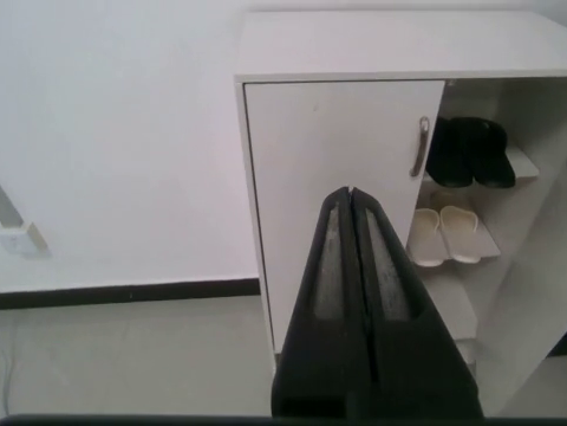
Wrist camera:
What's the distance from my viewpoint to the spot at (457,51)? I'd say 446 millimetres.
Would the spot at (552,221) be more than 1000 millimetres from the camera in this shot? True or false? false
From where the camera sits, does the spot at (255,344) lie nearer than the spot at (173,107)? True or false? false
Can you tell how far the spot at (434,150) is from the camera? Looks like 602 millimetres.
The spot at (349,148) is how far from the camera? I'd say 458 millimetres.
